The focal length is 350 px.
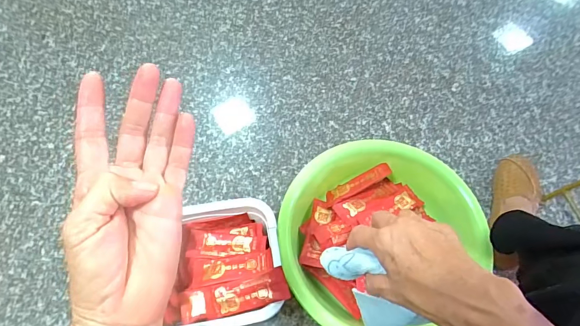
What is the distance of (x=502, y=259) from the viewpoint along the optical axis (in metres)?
0.554

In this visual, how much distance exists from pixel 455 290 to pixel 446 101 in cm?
60.6

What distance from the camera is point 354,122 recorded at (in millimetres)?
761

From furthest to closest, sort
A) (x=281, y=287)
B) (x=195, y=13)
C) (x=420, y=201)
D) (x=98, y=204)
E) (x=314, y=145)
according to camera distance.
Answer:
(x=195, y=13) > (x=314, y=145) > (x=420, y=201) > (x=281, y=287) > (x=98, y=204)

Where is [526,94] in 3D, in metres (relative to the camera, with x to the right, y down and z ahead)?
(0.510, -0.147, 0.762)

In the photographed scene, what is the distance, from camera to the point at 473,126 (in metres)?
0.743

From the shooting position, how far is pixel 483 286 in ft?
0.813

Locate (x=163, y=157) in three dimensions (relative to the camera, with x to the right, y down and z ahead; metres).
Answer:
(-0.088, -0.004, 0.246)

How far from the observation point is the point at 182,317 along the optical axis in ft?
1.787

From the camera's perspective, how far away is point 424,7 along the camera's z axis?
86.9cm

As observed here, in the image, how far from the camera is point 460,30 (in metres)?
0.837

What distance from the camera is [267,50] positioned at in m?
0.833

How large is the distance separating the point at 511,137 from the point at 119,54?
2.902 ft

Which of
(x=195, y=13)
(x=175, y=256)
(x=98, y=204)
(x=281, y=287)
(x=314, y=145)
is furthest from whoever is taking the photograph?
(x=195, y=13)

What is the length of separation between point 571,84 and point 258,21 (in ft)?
2.322

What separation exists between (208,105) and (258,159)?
0.564 feet

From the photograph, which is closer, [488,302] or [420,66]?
[488,302]

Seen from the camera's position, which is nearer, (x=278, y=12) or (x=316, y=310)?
(x=316, y=310)

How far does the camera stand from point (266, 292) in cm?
52.6

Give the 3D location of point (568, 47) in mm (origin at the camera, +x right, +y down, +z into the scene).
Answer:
(630, -262, 801)

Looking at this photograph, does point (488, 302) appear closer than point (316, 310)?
Yes

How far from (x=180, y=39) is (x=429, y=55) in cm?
58.6

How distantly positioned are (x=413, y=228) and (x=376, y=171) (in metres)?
0.354
